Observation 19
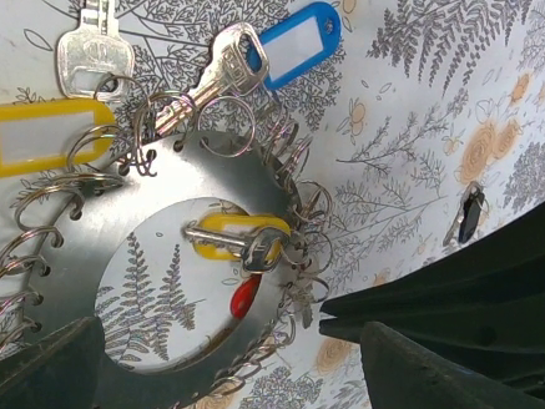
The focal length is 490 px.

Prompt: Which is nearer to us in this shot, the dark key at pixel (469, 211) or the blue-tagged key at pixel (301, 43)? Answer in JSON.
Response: {"value": "blue-tagged key"}

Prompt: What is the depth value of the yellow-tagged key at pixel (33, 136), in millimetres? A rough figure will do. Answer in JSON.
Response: {"value_mm": 150}

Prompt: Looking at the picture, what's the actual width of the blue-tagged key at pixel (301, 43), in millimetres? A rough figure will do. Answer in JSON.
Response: {"value_mm": 23}

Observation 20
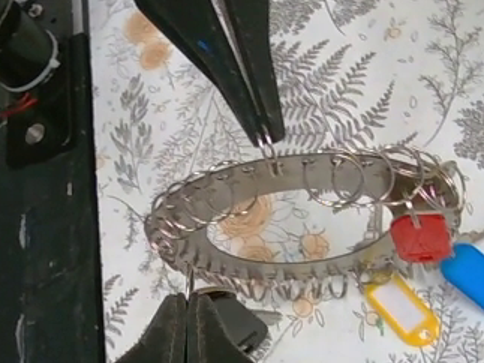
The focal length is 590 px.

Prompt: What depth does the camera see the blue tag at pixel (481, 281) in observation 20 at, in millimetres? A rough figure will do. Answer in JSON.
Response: {"value_mm": 300}

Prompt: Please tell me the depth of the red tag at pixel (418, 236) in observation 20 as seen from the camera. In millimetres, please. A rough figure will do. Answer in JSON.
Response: {"value_mm": 248}

